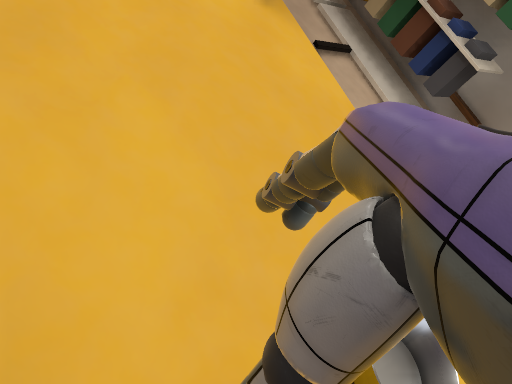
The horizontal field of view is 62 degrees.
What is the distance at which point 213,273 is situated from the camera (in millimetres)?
496

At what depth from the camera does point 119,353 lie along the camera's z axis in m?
0.397

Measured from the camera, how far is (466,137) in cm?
8.5

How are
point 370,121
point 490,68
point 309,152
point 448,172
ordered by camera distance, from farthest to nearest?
point 490,68
point 309,152
point 370,121
point 448,172

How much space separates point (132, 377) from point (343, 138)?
1.160ft

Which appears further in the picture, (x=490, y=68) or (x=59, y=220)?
(x=490, y=68)

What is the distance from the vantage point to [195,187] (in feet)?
1.820

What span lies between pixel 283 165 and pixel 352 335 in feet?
1.917

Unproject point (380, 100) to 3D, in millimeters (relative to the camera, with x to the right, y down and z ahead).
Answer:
(827, -607, 2804)

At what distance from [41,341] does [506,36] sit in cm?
314.3

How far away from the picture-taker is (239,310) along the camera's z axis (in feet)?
1.595

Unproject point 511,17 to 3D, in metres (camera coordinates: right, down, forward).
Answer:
(1.339, -0.914, 2.213)

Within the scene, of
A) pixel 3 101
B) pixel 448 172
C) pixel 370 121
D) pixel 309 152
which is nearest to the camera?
pixel 448 172

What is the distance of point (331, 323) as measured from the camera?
0.092 m

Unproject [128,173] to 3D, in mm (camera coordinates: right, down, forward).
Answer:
(-155, -23, 514)

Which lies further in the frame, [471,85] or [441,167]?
[471,85]

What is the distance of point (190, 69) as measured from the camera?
687mm

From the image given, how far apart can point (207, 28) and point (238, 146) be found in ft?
0.909

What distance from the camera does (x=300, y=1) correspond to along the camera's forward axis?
304.5cm

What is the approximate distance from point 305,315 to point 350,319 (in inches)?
0.43

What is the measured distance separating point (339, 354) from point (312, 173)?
0.081 m

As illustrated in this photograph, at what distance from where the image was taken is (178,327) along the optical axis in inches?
17.29
